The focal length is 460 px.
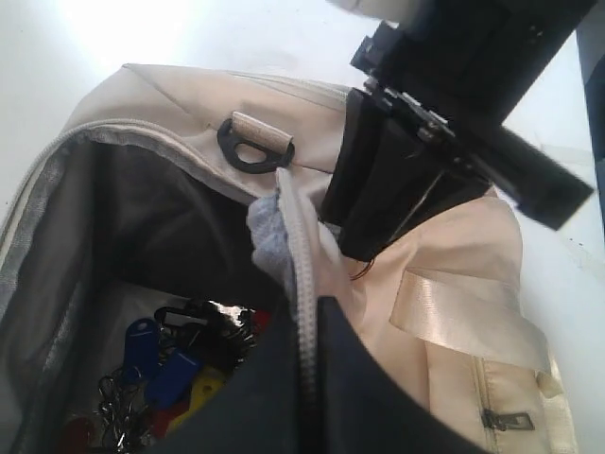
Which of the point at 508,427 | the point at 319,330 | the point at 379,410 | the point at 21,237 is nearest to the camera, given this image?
the point at 379,410

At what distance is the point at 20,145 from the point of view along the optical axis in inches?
18.82

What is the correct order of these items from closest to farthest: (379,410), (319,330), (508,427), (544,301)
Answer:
1. (379,410)
2. (319,330)
3. (508,427)
4. (544,301)

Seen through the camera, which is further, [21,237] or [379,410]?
[21,237]

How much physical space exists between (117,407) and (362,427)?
11.79 inches

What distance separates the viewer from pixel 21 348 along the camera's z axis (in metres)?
0.205

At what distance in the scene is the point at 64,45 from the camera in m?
0.556

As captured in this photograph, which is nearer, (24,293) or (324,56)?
(24,293)

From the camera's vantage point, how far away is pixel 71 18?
0.583m

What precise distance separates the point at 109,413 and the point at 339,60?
1.398 feet

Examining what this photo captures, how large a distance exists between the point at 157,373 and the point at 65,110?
32.3cm

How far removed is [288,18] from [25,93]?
1.037ft

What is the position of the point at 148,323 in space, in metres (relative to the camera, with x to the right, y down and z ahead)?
(-0.111, 0.086, 0.343)

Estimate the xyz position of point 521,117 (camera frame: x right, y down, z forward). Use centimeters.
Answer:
(24.1, -9.7, 51.4)

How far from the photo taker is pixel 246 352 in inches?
12.83

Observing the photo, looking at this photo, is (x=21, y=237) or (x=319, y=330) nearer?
(x=319, y=330)

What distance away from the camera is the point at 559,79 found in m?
0.543

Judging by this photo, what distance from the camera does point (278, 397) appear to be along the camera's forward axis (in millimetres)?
73

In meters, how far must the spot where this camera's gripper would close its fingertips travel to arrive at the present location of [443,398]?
0.210

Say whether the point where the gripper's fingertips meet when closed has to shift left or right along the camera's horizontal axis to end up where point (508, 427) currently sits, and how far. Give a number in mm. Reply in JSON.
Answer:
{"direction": "right", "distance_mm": 126}

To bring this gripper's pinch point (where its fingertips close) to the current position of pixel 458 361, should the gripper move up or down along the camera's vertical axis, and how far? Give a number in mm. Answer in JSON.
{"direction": "down", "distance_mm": 69}

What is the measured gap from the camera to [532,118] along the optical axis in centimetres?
51.3

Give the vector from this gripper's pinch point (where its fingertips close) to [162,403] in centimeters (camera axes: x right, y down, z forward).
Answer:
(-9.2, 9.7, 18.8)

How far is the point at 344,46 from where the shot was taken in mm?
561

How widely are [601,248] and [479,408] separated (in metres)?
0.237

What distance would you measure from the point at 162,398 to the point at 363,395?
0.897 feet

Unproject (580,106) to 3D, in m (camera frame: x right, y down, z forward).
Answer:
(0.310, -0.110, 0.522)
